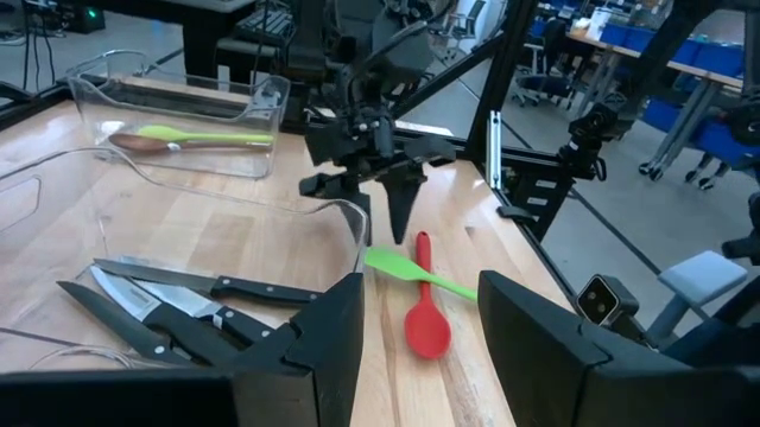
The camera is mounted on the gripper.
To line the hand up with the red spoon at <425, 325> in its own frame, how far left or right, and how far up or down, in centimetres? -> Right: 2.6 cm / down: 14.8 cm.
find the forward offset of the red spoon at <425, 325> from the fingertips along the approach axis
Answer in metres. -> Around 0.187 m.
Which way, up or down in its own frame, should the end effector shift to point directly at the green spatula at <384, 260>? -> Down.
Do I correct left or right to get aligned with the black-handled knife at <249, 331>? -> Left.
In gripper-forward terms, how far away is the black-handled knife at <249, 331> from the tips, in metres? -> Around 0.146 m.
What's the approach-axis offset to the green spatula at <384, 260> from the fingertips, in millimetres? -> Around 256 mm.
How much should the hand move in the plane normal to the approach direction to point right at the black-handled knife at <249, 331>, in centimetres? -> Left: 11.1 cm / down: 12.5 cm.
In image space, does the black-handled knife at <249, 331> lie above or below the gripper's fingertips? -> Below.
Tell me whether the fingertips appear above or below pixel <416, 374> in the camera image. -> Above.
